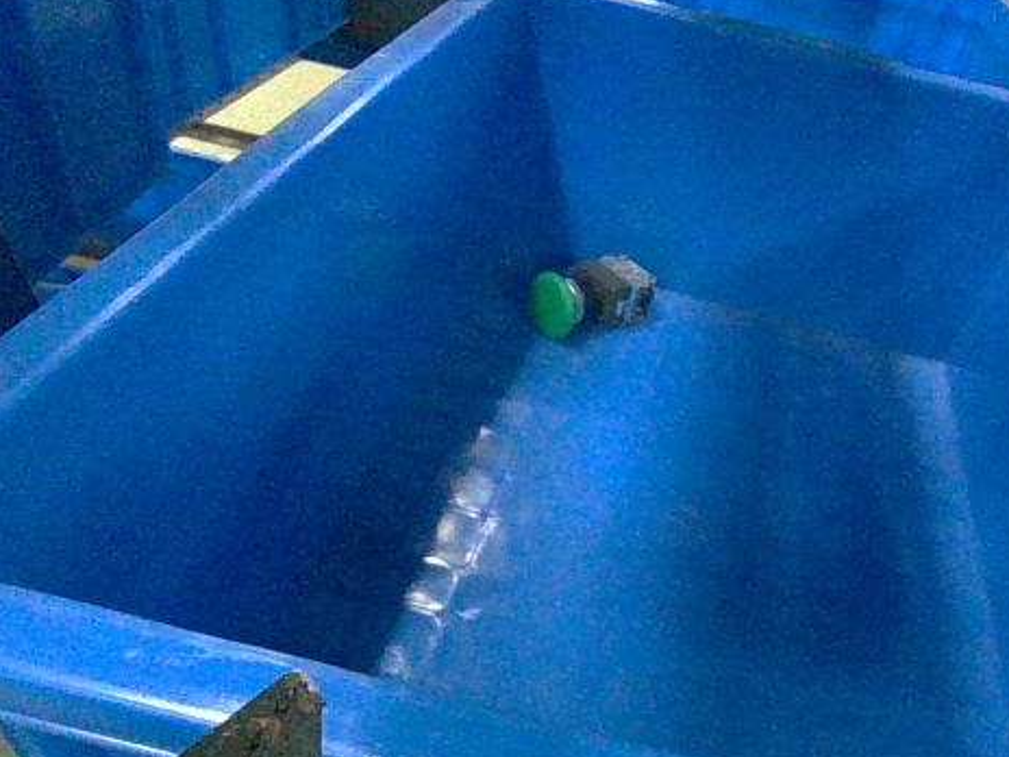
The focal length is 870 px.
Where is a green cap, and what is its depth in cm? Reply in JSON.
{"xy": [555, 296], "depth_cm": 51.2}
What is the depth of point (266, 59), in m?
0.76
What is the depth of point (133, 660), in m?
0.14
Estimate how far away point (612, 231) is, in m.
0.57
